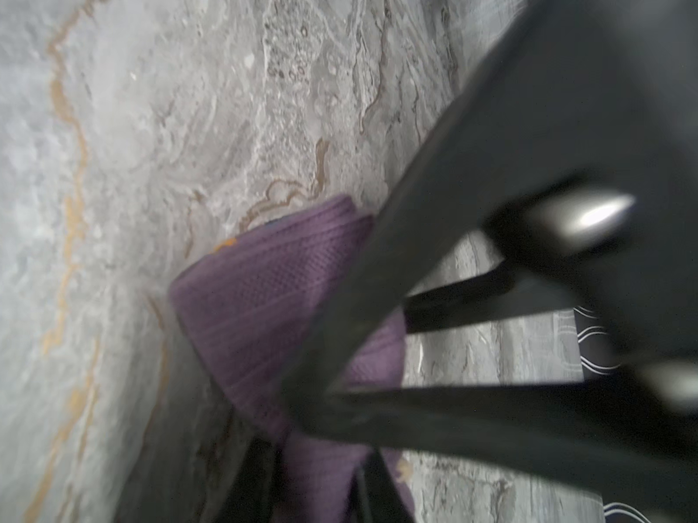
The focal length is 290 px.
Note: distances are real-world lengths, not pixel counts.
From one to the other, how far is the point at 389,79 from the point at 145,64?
149 millimetres

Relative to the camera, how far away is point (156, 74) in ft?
0.281

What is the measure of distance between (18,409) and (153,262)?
0.042 metres

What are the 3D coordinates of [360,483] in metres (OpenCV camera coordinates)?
(0.002, 0.043, 0.062)

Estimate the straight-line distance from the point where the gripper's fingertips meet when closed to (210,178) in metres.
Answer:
0.083

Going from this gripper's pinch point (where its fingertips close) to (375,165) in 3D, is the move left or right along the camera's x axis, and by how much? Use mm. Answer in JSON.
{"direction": "right", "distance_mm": 28}

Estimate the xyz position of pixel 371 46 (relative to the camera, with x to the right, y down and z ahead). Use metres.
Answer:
(0.012, -0.123, 0.180)

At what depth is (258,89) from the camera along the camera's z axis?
11.4 cm

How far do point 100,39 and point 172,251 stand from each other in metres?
0.061

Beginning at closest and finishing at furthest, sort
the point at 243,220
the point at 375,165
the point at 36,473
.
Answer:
the point at 36,473 → the point at 243,220 → the point at 375,165

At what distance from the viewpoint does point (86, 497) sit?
6.4 centimetres

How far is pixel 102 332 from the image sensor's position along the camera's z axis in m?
0.069

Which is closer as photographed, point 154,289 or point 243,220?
point 154,289

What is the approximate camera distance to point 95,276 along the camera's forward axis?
69 millimetres

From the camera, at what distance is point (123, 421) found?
0.233 ft

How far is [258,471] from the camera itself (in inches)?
2.37

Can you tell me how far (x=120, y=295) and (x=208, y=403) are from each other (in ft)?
0.133

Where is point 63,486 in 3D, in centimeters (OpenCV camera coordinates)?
(-6.7, 5.0, 6.1)

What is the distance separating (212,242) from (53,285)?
4.2cm

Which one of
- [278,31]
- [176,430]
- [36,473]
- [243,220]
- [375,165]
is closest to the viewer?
[36,473]

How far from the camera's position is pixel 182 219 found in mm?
87

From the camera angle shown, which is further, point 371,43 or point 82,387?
point 371,43

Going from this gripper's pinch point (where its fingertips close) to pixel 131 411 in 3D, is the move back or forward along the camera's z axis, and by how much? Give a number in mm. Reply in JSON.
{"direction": "back", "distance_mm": 22}

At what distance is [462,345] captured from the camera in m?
0.225

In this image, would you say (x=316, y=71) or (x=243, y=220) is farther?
(x=316, y=71)

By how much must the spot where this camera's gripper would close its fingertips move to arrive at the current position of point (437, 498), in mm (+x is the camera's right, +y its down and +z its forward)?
(64, 79, 85)
